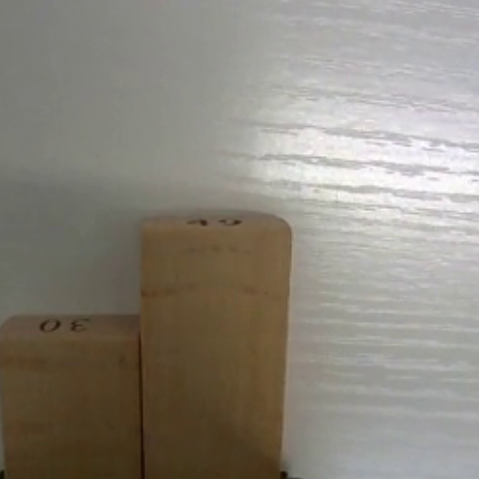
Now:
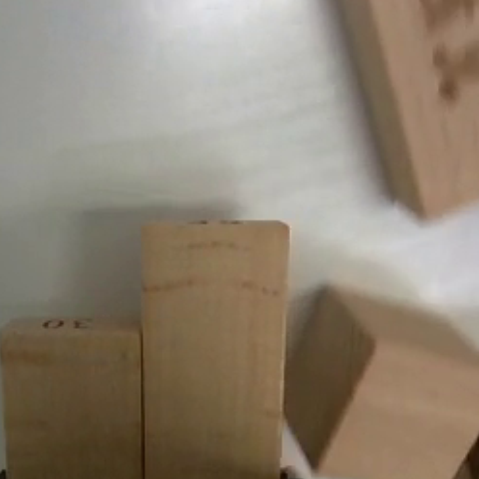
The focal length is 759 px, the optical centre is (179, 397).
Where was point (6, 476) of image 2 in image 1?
on the gripper
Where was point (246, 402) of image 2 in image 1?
moved
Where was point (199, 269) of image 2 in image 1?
moved
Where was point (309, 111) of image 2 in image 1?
out of view
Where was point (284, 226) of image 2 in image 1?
moved
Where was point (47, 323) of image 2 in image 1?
moved
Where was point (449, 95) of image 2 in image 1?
out of view
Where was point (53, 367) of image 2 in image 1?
moved
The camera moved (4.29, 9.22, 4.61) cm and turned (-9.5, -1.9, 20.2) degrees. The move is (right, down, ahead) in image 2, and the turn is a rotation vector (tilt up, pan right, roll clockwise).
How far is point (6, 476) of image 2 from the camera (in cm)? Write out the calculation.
In image 1: it moves with the camera, so can't triangulate
Depth by eye ≈ 13.8 cm
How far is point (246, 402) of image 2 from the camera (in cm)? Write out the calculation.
In image 1: it moved, so can't triangulate
Depth by eye ≈ 13.4 cm
